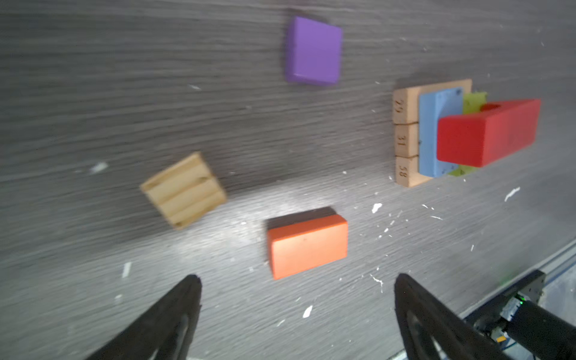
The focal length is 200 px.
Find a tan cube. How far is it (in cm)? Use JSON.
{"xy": [184, 191], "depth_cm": 10.7}
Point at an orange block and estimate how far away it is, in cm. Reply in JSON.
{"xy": [309, 244], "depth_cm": 14.4}
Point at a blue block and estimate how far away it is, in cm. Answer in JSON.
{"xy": [439, 104], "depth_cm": 14.3}
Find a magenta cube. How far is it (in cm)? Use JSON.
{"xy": [315, 39], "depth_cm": 11.5}
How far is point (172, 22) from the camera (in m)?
0.101
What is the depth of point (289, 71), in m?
0.121
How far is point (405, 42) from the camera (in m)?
0.156
